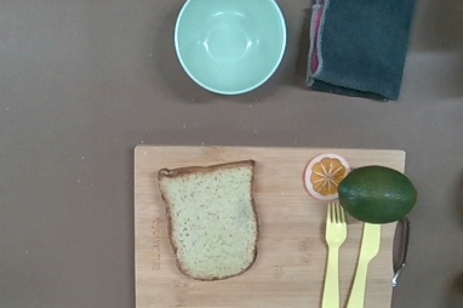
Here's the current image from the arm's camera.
If motion from the orange slice seen at (327, 170)'s position to the speckled light-brown bread slice seen at (209, 200)'s position continued one more equal step, would it end up to the right or left of the speckled light-brown bread slice seen at (209, 200)?
Left.
If a strip of tape covers one side edge of the picture far enough to hide the speckled light-brown bread slice seen at (209, 200) but not the orange slice seen at (327, 170), which edge is it on: right or left?
Left.
